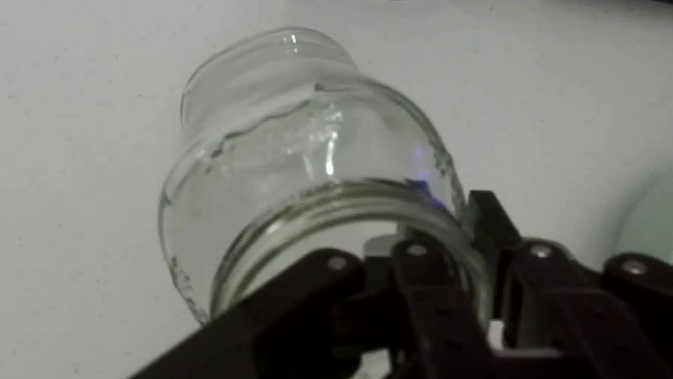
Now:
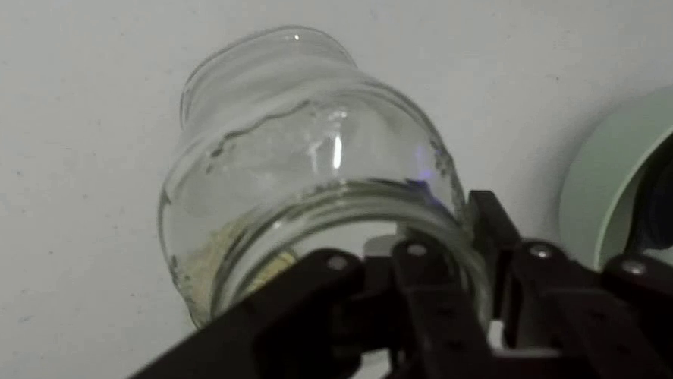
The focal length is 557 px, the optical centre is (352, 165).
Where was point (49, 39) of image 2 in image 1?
[124, 157]
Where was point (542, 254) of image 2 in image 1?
on the gripper
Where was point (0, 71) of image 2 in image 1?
[82, 189]
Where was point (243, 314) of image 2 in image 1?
on the gripper
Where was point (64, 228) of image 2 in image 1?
[135, 328]
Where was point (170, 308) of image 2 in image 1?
out of view
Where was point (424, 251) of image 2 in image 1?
on the gripper
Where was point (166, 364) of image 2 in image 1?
on the gripper
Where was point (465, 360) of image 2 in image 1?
on the gripper
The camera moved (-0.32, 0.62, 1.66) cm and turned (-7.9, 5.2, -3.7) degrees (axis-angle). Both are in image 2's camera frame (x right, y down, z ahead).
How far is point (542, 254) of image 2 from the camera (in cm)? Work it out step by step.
Match in image 1: it moves with the camera, so can't triangulate
Depth ~ 12.8 cm
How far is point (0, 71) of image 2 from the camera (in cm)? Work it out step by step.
Match in image 1: (82, 189)
Lens distortion: small
With the camera's turn undone = (82, 189) rotated by (7.9, -5.2, 3.7) degrees = (16, 91)
Parallax in y = 91 - 71 = 20 px
Pixels from centre = 91 - 165 = -74 px
Depth = (focal length * move down - pixels from centre * move ahead) / parallax = (557 * 0.62 - (-74) * 1.66) / 20 = (345.34 - (-122.84)) / 20 = 468.18 / 20 = 23.4 cm
